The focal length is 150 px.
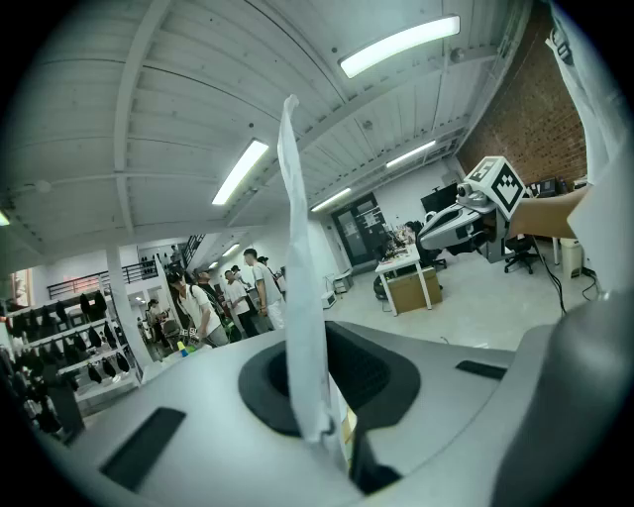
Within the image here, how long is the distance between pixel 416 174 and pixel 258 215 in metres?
5.23

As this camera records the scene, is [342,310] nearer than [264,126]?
No

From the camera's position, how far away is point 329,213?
5.65 m

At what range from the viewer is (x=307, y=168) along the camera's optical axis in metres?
2.78

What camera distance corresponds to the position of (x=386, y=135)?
2.38m

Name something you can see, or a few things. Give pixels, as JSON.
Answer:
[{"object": "sheet", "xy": [302, 297]}]

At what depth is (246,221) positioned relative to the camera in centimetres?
381.0

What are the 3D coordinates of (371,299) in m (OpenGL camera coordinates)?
(1.114, -1.042, -2.951)

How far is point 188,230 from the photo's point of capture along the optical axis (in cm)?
255.2

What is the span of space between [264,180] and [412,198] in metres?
4.59

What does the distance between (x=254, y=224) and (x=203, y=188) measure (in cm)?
207.1

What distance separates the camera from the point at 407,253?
2.08 meters

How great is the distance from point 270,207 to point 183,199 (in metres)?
2.14

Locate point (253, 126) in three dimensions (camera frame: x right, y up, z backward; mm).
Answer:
(-766, 1446, -1359)

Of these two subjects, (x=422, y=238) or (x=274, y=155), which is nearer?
(x=422, y=238)

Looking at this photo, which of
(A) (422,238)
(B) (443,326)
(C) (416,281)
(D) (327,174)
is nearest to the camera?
(A) (422,238)

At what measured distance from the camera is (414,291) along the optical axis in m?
1.86

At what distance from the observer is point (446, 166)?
3656 millimetres
